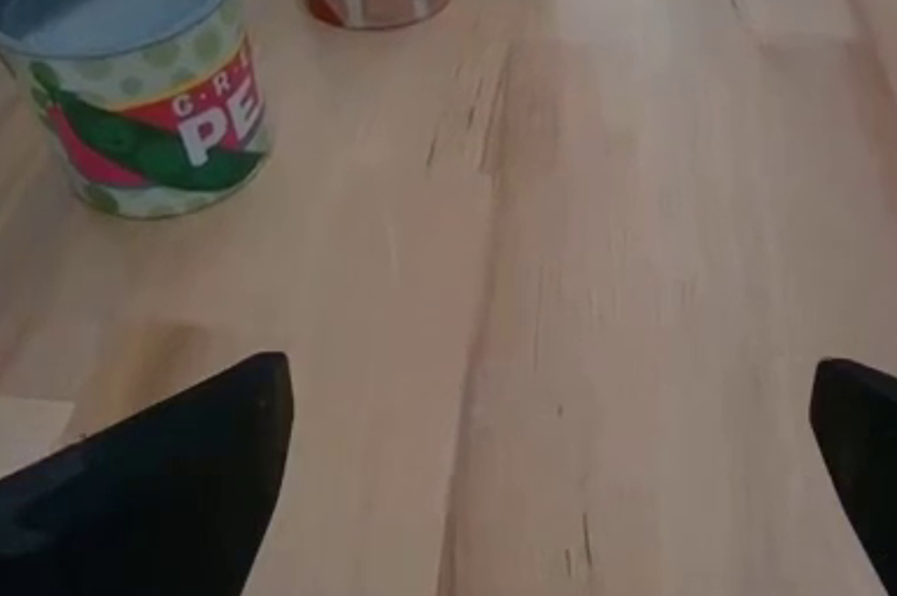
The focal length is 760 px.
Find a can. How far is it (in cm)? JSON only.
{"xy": [106, 5], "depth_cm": 20.5}
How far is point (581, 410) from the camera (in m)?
0.19
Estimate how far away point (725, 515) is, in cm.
17.4
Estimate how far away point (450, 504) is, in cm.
17.3
